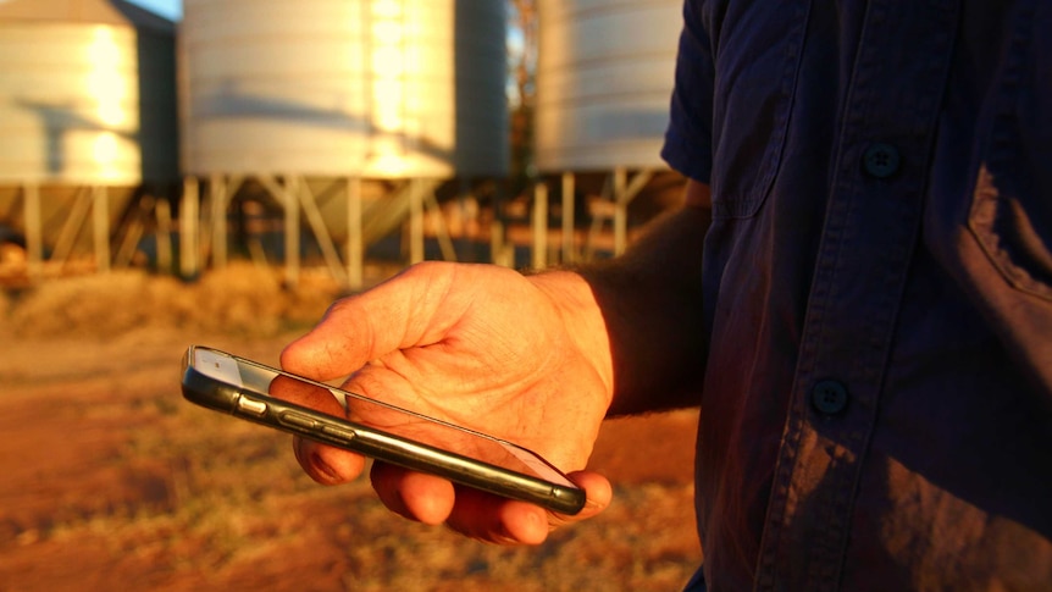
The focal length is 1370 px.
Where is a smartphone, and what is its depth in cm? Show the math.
Position in the image: (376, 430)
Edge pixels: (186, 368), (581, 496)
Apparent size = √((581 - 186)² + (496 - 368)²) = 415 px
Physical size ≈ 13.5 cm
Distance = focal length × physical size / apparent size = 1370 × 13.5 / 415 = 44.6 cm
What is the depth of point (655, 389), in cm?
55.7
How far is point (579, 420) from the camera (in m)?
0.522
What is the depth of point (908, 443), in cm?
39.8
